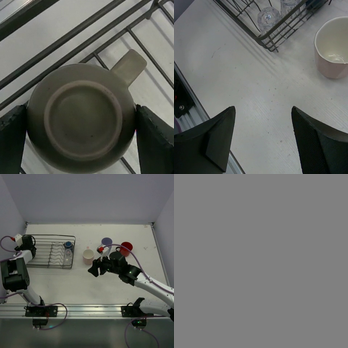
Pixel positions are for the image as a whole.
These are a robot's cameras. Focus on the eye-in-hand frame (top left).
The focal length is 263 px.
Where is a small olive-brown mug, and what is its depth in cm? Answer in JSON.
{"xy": [80, 118], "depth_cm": 13.0}
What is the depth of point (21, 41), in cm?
21.2
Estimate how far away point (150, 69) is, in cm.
21.2
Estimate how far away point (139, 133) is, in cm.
13.8
